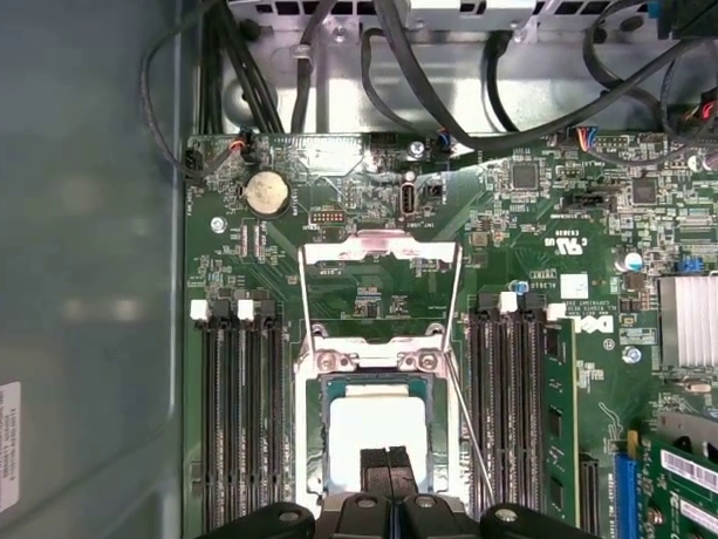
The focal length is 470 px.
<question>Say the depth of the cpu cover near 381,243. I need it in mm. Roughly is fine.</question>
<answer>219 millimeters, roughly.</answer>
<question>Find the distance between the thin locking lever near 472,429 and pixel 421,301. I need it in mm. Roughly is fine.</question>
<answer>Estimated: 63 millimeters.</answer>
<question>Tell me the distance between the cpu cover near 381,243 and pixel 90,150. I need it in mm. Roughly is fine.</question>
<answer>They're about 122 millimeters apart.</answer>
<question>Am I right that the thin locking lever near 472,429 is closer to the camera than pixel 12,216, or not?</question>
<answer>no</answer>
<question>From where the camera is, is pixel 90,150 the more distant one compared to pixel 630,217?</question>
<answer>no</answer>
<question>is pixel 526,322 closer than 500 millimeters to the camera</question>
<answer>yes</answer>
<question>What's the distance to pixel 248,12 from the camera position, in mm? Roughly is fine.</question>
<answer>The camera is 231 millimeters from pixel 248,12.</answer>
